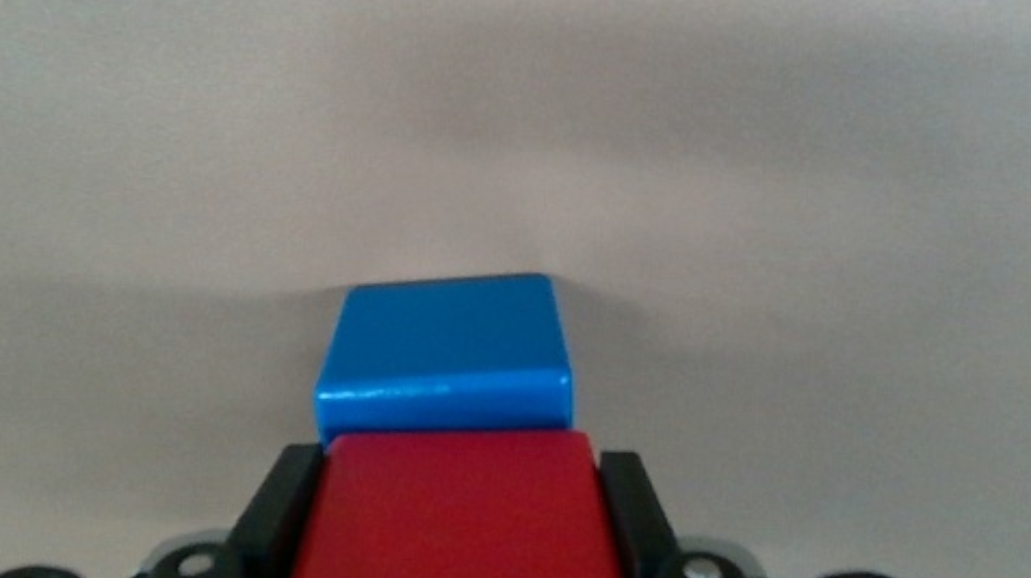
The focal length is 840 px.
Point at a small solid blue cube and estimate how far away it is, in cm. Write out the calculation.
Pixel: (429, 353)
Edges: (325, 363), (566, 350)
Size in the image = √((566 − 325)² + (363 − 350)²) = 241 px
Physical size ≈ 4.7 cm
Distance = focal length × physical size ÷ size in the image = 840 × 4.7 ÷ 241 = 16.4 cm
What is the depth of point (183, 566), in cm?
11.4
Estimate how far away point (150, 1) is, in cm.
17.8
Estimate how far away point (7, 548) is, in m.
0.22
